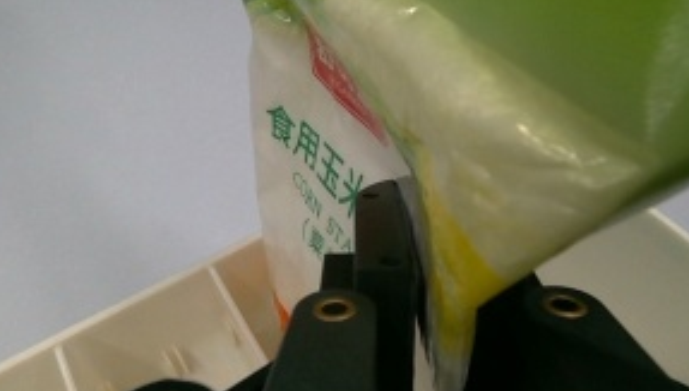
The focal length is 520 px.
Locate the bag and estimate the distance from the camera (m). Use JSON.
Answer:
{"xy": [534, 53], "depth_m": 0.064}

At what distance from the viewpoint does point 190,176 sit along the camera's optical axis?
11.05 inches

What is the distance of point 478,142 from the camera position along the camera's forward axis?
2.64 inches

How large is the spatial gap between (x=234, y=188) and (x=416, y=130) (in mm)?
213

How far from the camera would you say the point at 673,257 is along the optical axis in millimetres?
161

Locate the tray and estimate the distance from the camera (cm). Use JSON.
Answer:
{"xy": [162, 320], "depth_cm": 18.8}

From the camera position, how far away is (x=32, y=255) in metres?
0.24

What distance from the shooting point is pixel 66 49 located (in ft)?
1.13

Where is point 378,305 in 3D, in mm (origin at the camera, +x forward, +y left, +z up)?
(77, -5, -16)

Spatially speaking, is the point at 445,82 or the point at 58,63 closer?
the point at 445,82

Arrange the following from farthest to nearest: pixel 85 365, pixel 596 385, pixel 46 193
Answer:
pixel 46 193 > pixel 85 365 > pixel 596 385

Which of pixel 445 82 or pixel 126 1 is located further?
pixel 126 1

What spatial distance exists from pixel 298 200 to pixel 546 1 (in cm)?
9.1

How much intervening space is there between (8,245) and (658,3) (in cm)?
27.5

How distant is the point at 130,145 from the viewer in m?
0.29

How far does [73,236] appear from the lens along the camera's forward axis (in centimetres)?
25.3

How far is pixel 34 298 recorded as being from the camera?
0.760 ft

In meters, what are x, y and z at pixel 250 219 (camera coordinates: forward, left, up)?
(0.265, 0.046, -0.012)

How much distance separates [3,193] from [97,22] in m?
0.15
